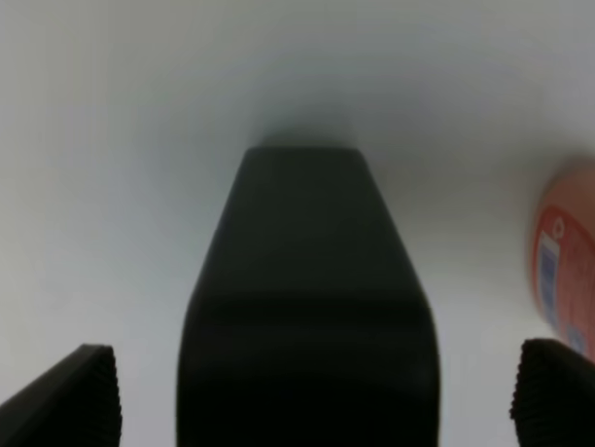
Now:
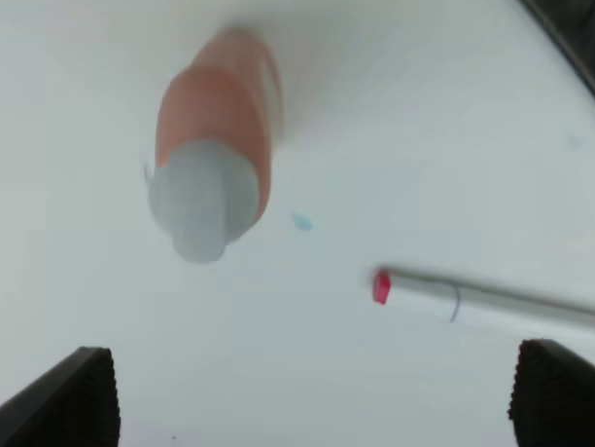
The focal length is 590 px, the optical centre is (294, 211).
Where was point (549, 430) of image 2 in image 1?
on the gripper
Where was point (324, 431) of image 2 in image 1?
out of view
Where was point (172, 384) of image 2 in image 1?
out of view
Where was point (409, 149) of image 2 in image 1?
out of view
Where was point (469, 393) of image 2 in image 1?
out of view
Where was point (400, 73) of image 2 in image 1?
out of view
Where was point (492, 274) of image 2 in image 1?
out of view
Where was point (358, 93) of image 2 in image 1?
out of view
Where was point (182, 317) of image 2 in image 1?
out of view
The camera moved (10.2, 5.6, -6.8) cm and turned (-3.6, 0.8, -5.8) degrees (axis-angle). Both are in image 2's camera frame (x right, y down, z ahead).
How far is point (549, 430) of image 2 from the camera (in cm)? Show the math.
Same point in image 1: it moves with the camera, so can't triangulate
Estimated depth ≈ 10.2 cm
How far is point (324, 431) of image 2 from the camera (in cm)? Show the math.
Same point in image 1: out of view, so can't triangulate
Estimated depth ≈ 34.2 cm
